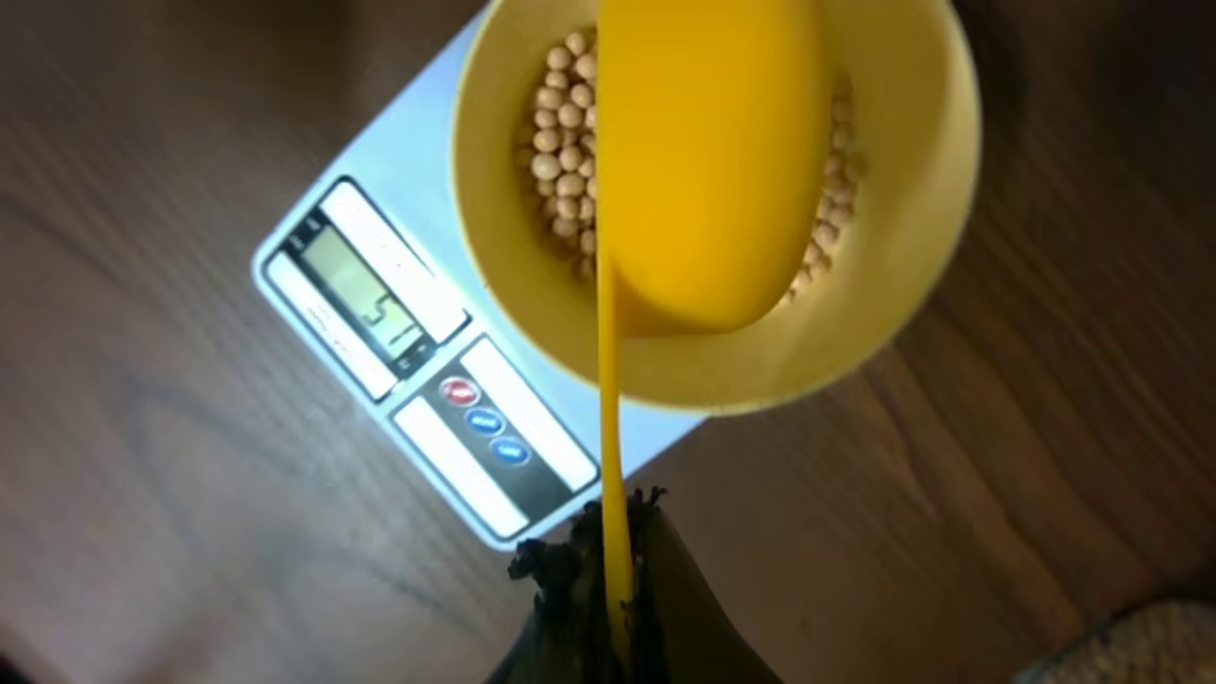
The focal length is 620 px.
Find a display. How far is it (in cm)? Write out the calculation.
Location: (377, 310)
Endpoints: (314, 239), (408, 346)
Span in pixels = sqrt((408 - 314)**2 + (346 - 239)**2) = 142 px
Real span ~ 5.1 cm
Distance = focal length * real span / span in pixels = 620 * 5.1 / 142 = 22.3 cm
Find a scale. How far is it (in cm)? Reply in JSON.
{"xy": [365, 272], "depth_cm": 22.2}
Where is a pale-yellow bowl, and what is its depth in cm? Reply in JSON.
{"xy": [741, 371], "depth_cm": 16.3}
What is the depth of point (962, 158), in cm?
13.3
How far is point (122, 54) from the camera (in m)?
0.234
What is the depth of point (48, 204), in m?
0.250
